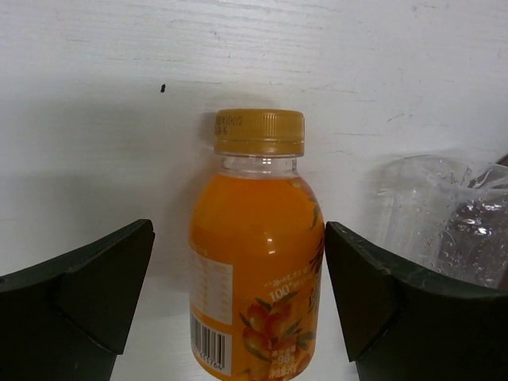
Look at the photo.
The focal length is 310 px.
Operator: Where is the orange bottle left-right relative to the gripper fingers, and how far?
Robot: Right: 0.009m
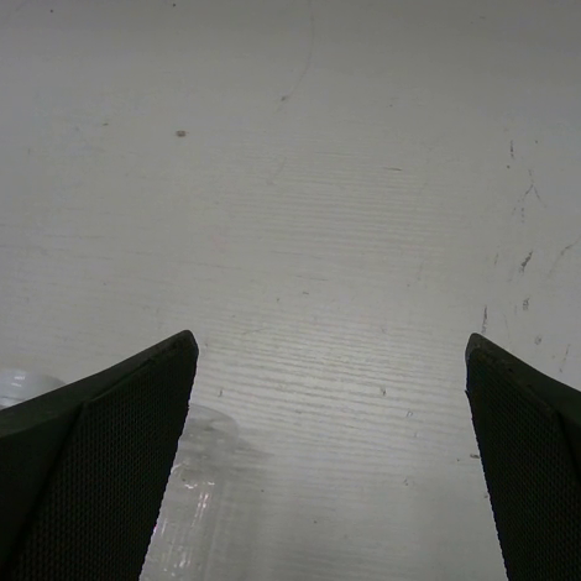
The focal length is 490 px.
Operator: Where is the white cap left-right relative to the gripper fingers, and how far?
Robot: Left: 0.138m
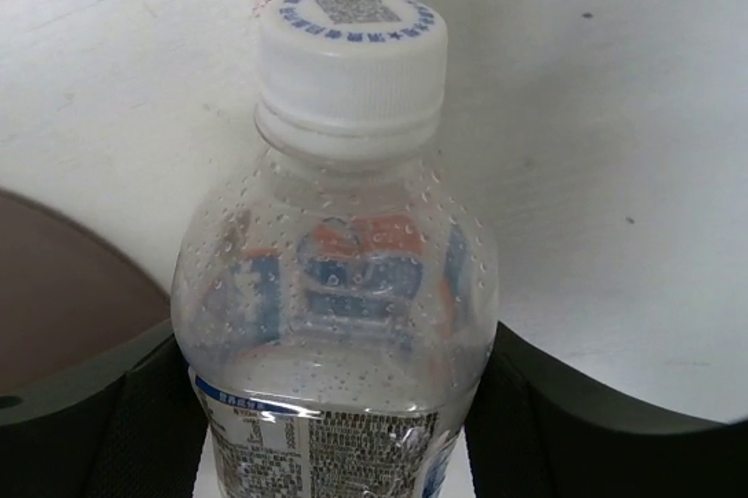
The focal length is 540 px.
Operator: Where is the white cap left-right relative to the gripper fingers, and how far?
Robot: Right: 0.005m
